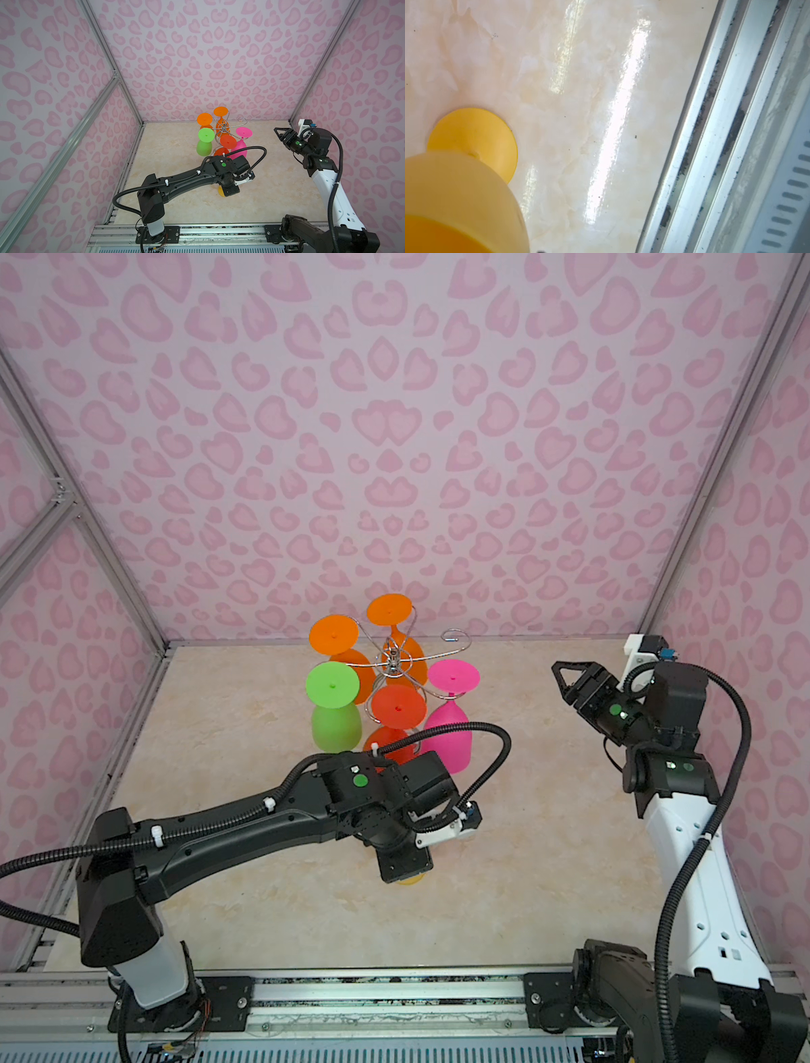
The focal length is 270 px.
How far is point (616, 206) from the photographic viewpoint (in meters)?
0.26

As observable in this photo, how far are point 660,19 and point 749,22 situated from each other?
0.230 ft

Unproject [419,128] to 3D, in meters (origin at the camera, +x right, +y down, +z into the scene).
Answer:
(-0.155, 0.003, 0.195)

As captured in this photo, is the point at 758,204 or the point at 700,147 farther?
the point at 758,204

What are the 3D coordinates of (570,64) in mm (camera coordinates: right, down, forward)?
(-31, -47, 218)

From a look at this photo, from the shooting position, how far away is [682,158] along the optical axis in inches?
10.52

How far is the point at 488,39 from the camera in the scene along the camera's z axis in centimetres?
19.6

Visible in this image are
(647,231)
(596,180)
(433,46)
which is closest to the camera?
(433,46)

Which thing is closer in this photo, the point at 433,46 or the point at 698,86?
the point at 433,46

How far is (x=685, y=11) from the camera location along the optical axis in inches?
9.24

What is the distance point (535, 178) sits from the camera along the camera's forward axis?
232 mm

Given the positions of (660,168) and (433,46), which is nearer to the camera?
(433,46)

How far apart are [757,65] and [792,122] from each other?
55 millimetres

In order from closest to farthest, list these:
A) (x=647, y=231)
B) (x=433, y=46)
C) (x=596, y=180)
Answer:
(x=433, y=46), (x=596, y=180), (x=647, y=231)

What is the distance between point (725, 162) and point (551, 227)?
0.16 metres

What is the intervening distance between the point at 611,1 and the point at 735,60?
110 mm

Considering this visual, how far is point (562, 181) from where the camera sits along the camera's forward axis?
23.9cm

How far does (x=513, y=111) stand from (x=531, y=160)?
1.72 inches

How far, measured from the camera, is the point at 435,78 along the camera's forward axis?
19.0cm

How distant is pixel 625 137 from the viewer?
245mm

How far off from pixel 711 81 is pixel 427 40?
0.23m

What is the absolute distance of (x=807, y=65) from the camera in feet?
0.88

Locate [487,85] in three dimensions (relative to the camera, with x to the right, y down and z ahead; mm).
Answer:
(-97, -31, 203)
